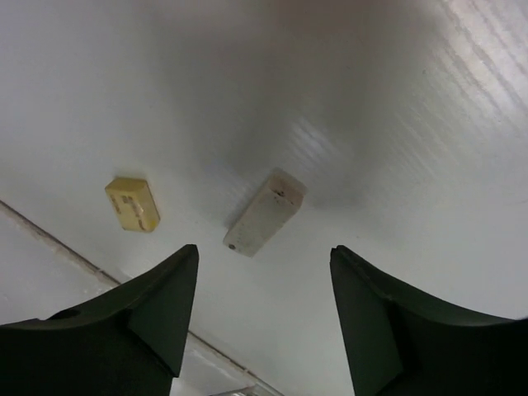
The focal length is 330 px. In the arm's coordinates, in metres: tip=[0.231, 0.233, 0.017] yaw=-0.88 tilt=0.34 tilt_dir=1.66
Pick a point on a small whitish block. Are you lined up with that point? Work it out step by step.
Small whitish block: pixel (277, 201)
Where the gripper would land: (277, 215)
Gap right in the image ≈ 0.001 m
Gap up in the image ≈ 0.009 m
Image right, in the arm's axes = (cos(yaw), sin(yaw)) = (cos(-0.88), sin(-0.88)) = (0.637, -0.771)
Image up, in the arm's axes = (-sin(yaw), cos(yaw)) = (0.771, 0.637)
Move = gap right × image right + gap up × image up = 0.001 × (0.637, -0.771) + 0.009 × (0.771, 0.637) = (0.008, 0.005) m
Target = tip + move = (0.231, 0.233) + (0.008, 0.005) = (0.239, 0.238) m
Distance to move = √(0.008² + 0.005²) = 0.009 m
Lined up (within 0.02 m)? 0.009 < 0.02, so yes
